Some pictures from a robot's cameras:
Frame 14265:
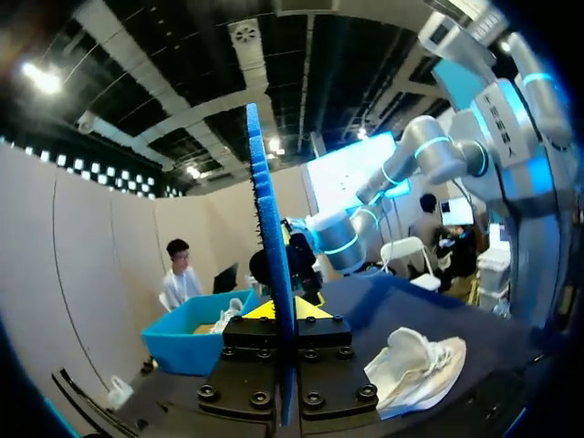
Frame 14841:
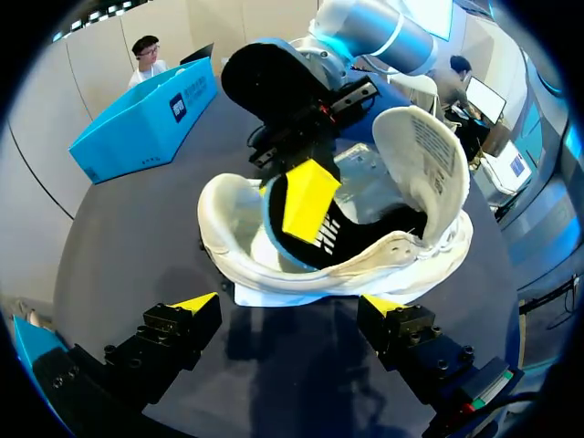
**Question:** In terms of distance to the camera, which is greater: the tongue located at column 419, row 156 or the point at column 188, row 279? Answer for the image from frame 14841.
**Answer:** the point at column 188, row 279

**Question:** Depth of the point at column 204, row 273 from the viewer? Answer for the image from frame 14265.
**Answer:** 2.48m

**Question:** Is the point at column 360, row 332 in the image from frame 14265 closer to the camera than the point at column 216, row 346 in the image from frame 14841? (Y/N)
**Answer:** N

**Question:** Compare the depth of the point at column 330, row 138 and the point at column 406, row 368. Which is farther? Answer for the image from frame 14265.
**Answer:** the point at column 330, row 138

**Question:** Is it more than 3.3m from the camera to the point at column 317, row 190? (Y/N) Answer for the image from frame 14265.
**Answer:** N

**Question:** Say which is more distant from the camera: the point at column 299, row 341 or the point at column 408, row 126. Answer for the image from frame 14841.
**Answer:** the point at column 299, row 341

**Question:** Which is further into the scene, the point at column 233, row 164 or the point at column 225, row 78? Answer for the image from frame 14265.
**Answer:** the point at column 233, row 164

